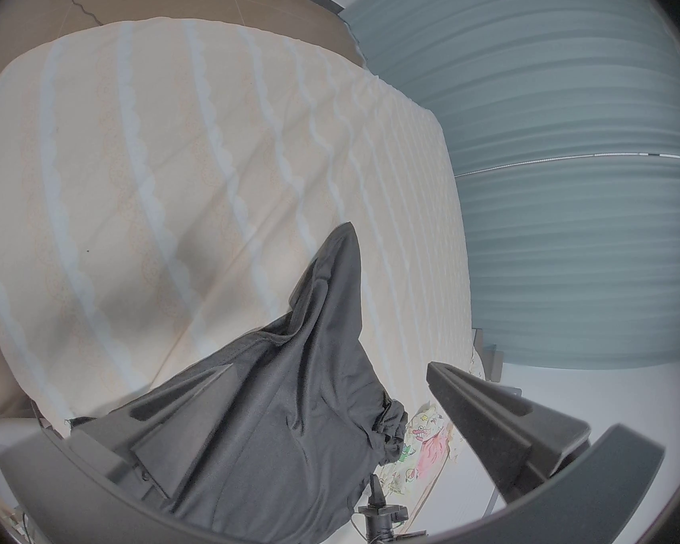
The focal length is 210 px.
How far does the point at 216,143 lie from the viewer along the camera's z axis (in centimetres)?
15.7

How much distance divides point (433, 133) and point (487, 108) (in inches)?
26.17

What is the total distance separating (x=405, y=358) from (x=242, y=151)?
49.4cm

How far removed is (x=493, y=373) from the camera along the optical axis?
1.453 m

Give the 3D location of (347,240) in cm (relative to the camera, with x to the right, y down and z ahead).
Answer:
(1.1, -4.2, 27.8)

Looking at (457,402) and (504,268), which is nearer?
(457,402)

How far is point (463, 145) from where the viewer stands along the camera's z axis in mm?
1104

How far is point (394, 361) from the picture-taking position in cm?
41.0

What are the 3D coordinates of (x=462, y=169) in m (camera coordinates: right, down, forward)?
(0.827, -0.677, 1.190)

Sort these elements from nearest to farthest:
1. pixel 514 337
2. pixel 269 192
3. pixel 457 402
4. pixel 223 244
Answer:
pixel 457 402
pixel 223 244
pixel 269 192
pixel 514 337

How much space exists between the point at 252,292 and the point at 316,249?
0.097 m

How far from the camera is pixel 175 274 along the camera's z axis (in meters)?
0.139

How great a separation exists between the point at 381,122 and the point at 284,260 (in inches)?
15.65

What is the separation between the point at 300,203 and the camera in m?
0.234

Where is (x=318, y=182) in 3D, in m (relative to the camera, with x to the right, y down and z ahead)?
(-0.027, -0.117, 0.256)

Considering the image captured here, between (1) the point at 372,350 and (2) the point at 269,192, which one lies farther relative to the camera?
(1) the point at 372,350

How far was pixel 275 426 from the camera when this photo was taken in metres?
0.198

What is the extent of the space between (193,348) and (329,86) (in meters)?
0.408

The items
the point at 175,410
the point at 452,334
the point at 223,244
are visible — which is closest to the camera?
the point at 175,410

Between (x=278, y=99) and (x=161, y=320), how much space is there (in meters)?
0.274

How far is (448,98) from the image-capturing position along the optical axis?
3.303 ft

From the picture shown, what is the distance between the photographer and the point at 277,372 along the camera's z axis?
7.57 inches
